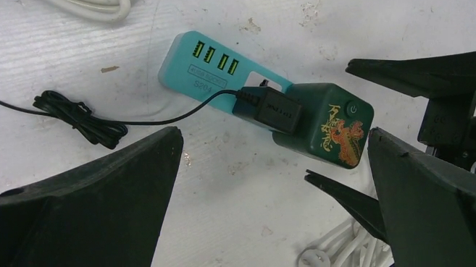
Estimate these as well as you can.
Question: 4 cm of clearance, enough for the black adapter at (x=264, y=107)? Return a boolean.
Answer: true

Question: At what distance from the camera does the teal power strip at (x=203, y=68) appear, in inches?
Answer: Roughly 9.7 in from the viewpoint.

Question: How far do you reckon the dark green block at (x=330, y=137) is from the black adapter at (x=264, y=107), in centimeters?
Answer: ~5.5 cm

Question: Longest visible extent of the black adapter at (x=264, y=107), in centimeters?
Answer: I'd say 5.0 cm.

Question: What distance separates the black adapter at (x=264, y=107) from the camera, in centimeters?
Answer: Looks like 22.0 cm.

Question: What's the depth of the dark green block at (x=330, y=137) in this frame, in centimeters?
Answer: It's roughly 23.5 cm from the lens.

